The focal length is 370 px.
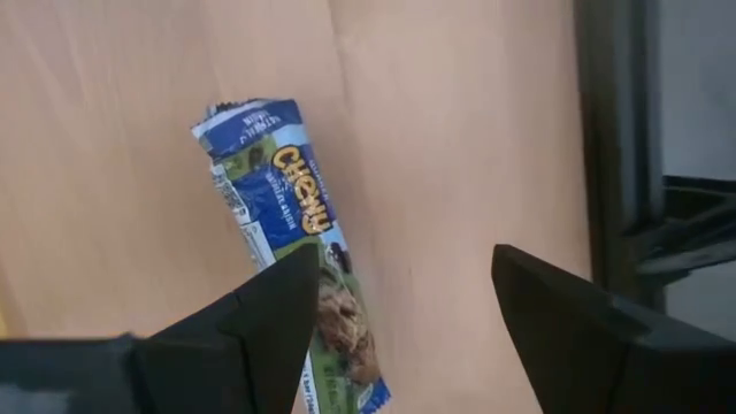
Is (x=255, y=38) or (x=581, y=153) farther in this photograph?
(x=581, y=153)

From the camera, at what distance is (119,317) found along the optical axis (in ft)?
0.49

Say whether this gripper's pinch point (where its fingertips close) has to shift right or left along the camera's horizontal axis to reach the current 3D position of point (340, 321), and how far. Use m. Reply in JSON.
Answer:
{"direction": "left", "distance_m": 0.021}

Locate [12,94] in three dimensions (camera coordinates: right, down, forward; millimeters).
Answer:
(-129, -40, 133)

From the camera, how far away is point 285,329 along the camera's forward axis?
81 mm

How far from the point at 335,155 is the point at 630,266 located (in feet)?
0.45

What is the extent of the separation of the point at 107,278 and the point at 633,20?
0.23 m

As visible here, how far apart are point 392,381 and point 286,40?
0.511 ft

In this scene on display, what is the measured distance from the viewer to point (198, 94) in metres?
0.14

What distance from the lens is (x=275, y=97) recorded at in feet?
0.48

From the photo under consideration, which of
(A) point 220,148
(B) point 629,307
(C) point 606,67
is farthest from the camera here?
(C) point 606,67

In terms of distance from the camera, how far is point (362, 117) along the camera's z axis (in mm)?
153

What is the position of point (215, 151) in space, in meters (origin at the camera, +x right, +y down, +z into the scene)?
(-0.050, -0.018, 0.122)

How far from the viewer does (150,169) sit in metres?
0.14

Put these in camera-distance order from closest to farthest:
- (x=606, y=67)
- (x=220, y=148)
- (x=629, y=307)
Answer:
(x=629, y=307) → (x=220, y=148) → (x=606, y=67)

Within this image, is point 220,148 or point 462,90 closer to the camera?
point 220,148

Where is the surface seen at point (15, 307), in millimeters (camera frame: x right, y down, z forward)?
(-137, 40, 143)

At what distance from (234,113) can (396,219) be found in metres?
0.08

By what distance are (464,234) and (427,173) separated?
0.03m

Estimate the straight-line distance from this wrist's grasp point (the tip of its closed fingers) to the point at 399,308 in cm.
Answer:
6.6

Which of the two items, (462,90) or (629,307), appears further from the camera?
(462,90)

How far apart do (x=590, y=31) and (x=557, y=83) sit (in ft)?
0.07

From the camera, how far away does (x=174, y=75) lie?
14.0cm

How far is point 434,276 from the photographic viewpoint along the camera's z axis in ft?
0.55

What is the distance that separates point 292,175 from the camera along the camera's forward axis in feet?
0.43

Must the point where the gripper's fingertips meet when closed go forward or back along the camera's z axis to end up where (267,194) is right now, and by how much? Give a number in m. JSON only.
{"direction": "forward", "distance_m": 0.019}

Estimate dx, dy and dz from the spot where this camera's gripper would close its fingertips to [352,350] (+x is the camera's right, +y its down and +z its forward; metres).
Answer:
(-0.016, 0.037, 0.032)
